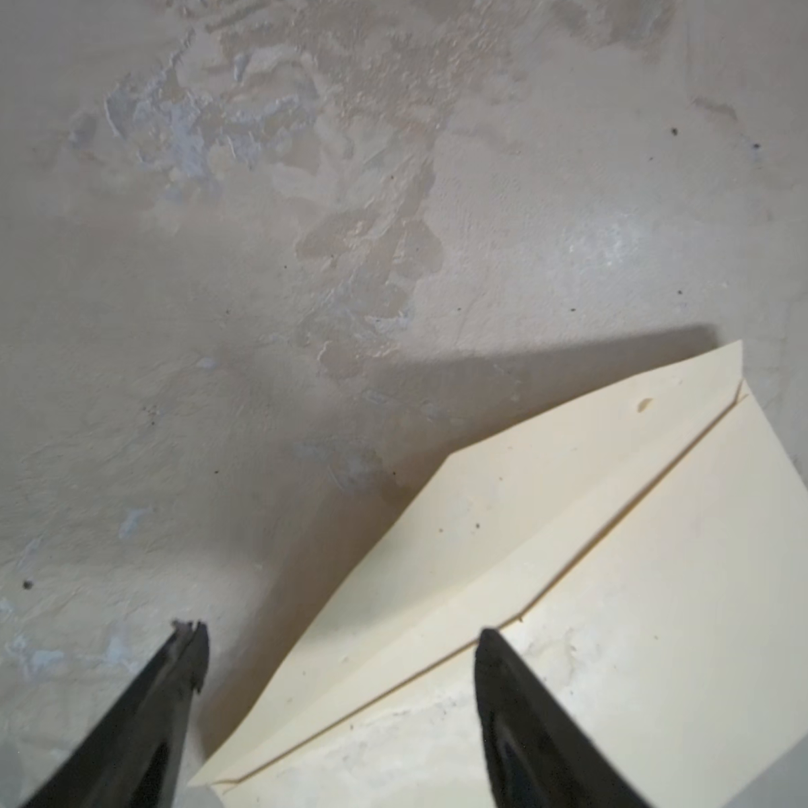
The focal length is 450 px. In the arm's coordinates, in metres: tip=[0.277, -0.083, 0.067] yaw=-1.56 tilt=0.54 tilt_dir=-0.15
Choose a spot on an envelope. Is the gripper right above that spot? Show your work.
Envelope: at (622, 531)
Where the gripper would land: (323, 565)
Offset right in the image ~ 0.104 m
Offset up in the image ~ 0.009 m
Image right, in the arm's axes = (cos(yaw), sin(yaw)) = (cos(-1.56), sin(-1.56)) = (0.011, -1.000)
Image up, in the arm's axes = (-sin(yaw), cos(yaw)) = (1.000, 0.011)
Move = offset right * image right + offset up * image up = 0.104 * (0.011, -1.000) + 0.009 * (1.000, 0.011) = (0.010, -0.104) m
Target = tip + move = (0.277, -0.083) + (0.010, -0.104) = (0.287, -0.187) m
Distance to move = sqrt(0.010**2 + (-0.104)**2) = 0.104 m
Lined up (within 0.02 m)? 0.104 >= 0.02, so no
